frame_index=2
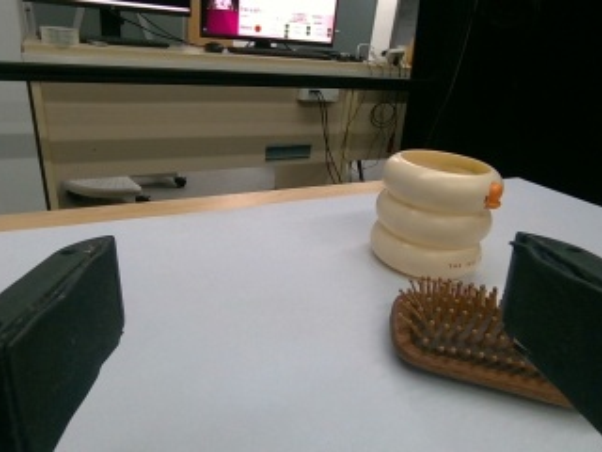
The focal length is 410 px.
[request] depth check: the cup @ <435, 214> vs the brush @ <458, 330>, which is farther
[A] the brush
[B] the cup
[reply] B
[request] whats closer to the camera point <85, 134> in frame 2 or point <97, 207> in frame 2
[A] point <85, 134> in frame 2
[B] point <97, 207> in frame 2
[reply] B
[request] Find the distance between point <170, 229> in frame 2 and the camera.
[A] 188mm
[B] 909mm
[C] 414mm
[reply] C
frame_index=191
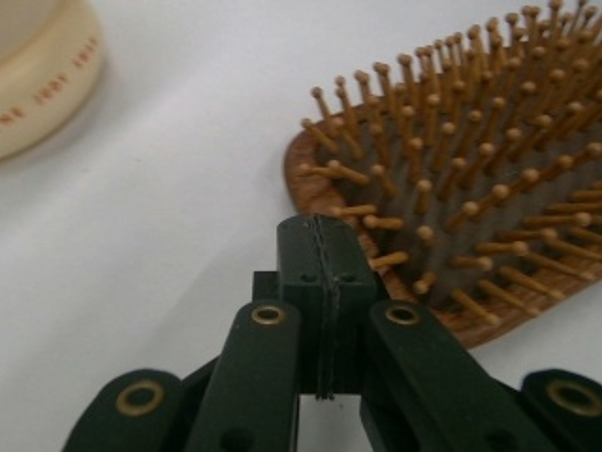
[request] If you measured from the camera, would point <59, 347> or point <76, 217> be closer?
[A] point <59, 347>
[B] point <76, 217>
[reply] A
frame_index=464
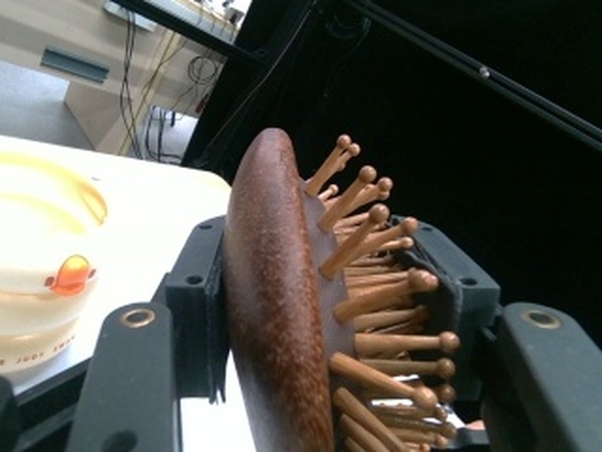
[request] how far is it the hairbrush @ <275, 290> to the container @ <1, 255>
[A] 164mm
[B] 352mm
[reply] A
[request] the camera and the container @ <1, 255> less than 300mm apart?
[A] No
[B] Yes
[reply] B
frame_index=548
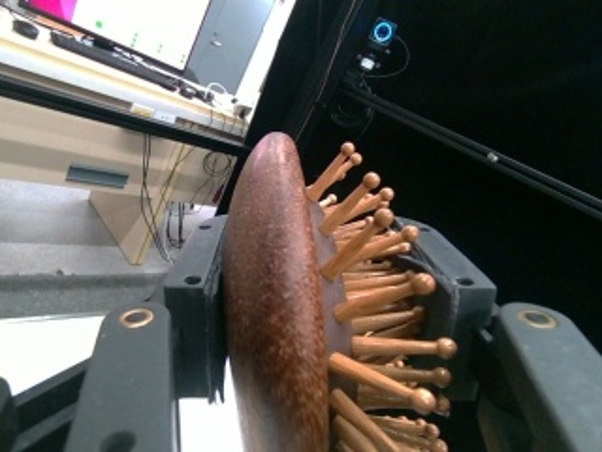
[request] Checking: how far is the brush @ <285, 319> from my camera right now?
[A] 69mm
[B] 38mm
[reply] A
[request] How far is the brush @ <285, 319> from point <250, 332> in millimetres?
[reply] 7mm
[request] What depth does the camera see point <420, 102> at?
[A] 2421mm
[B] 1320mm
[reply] B
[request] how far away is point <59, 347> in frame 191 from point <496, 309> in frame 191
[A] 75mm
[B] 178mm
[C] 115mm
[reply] C
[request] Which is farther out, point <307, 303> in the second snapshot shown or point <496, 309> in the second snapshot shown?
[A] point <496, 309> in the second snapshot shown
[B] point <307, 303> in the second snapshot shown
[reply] A
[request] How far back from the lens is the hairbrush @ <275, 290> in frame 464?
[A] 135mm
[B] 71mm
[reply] B
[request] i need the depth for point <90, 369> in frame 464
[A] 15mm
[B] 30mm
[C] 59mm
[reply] C
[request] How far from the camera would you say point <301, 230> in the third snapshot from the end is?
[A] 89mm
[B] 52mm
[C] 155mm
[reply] A
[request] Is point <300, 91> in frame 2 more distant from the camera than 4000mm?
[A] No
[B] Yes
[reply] A
